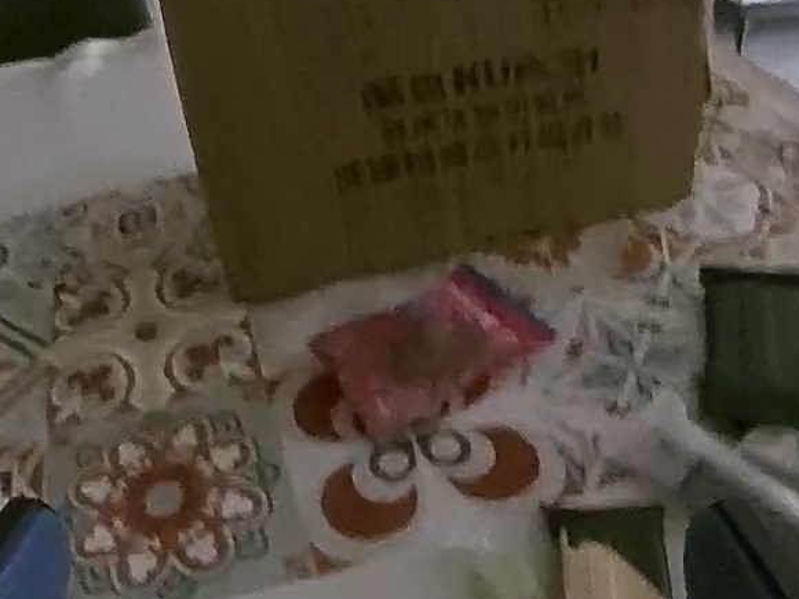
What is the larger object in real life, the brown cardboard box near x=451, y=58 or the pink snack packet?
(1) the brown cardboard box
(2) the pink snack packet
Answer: (1) the brown cardboard box
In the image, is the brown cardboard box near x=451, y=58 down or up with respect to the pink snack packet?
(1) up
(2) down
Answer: (1) up
